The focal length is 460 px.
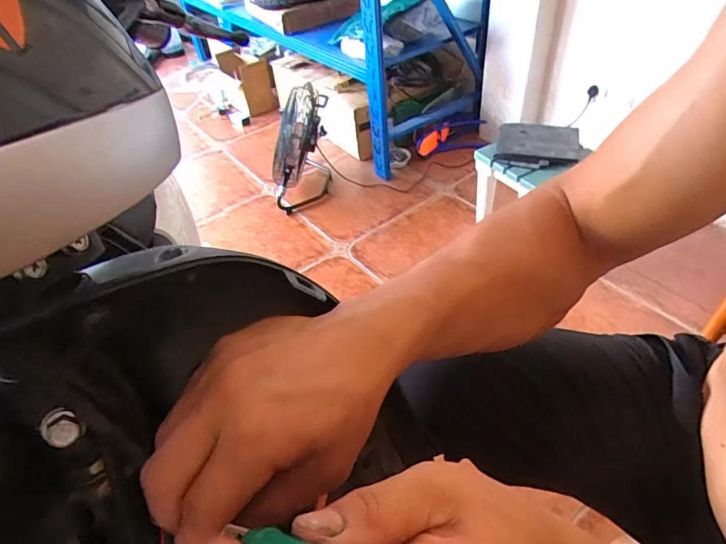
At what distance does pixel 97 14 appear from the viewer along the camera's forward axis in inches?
8.64

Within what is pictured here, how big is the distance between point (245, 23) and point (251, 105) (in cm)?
34.1

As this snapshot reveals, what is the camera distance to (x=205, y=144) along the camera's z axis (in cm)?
205.6

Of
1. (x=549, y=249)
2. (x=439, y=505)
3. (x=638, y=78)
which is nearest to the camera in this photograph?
(x=439, y=505)

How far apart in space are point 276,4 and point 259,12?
0.230 meters

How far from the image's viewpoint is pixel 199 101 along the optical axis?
2299 mm

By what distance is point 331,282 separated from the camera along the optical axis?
4.666 ft

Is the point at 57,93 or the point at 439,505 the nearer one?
the point at 439,505

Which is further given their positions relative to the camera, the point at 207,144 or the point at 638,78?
the point at 207,144

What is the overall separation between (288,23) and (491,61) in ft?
2.612

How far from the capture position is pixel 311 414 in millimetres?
200

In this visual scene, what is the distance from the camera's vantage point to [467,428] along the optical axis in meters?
0.400

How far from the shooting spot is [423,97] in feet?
6.163

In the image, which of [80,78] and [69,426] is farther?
[80,78]

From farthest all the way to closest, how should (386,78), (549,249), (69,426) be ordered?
(386,78) > (549,249) > (69,426)

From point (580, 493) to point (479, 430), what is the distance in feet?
0.426

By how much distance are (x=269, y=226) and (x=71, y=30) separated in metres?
1.417

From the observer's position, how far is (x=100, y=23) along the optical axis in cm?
22.3

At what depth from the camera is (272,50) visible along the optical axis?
229.5 cm

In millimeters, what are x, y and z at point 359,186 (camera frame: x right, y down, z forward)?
(-14, -338, 1811)

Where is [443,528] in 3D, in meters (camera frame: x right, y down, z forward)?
(0.030, 0.096, 0.173)

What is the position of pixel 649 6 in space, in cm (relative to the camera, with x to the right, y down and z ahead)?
(86.5, -80.0, 139.2)
